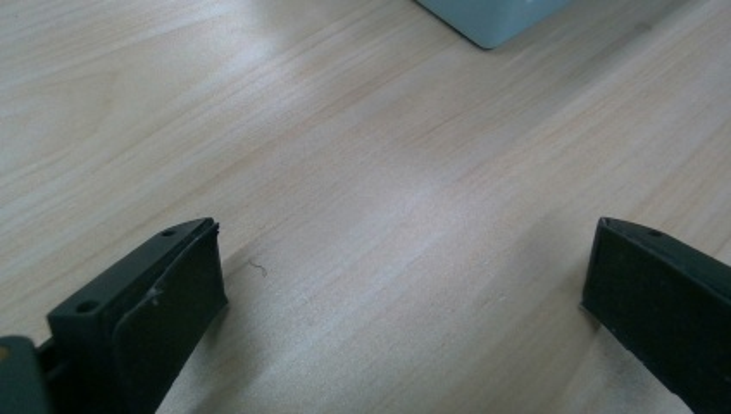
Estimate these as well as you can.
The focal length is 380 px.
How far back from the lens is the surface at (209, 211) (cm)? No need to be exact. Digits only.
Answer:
11
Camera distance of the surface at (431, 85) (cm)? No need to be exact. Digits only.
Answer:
13
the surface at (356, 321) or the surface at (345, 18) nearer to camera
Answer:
surface at (356, 321)
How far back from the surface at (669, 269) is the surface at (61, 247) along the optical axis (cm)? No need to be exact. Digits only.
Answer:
4
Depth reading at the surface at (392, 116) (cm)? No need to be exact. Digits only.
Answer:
13
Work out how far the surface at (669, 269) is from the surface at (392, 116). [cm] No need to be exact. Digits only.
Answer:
9
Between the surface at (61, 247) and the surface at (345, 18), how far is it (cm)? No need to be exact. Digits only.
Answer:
13
